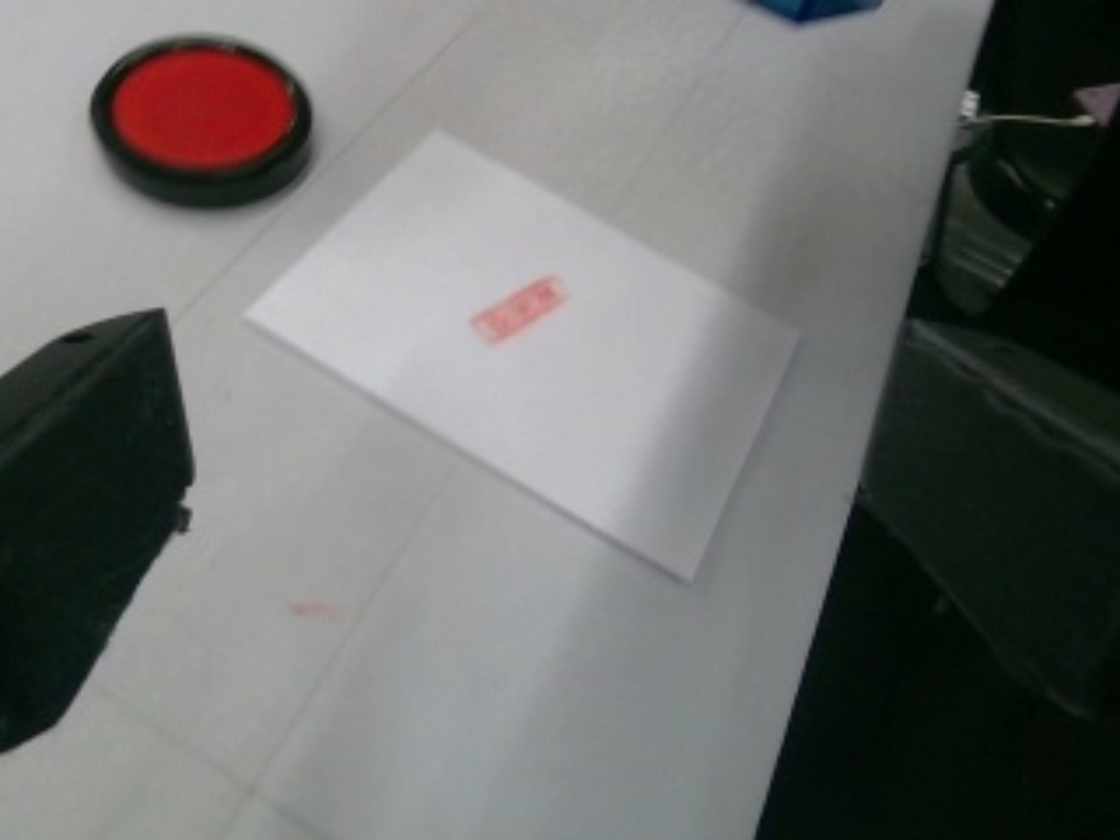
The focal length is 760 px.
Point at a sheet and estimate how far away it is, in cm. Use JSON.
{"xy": [645, 400], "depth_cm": 23.5}
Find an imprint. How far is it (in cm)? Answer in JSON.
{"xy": [523, 313], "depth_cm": 24.3}
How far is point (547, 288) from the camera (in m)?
0.249
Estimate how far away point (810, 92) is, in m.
0.326
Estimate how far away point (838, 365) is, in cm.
25.6
